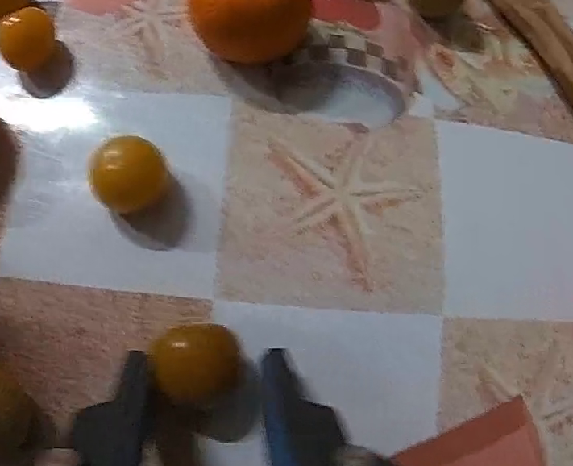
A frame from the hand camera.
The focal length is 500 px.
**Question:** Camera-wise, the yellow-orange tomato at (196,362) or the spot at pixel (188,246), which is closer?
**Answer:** the yellow-orange tomato at (196,362)

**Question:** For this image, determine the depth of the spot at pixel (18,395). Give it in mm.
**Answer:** ~107 millimetres

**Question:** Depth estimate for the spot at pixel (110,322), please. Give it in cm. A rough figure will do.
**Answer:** ~13 centimetres

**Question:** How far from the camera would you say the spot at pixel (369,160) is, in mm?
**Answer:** ~149 millimetres

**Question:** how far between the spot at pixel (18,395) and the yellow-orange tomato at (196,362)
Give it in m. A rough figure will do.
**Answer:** ~0.05 metres

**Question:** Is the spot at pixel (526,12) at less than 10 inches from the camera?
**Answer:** yep

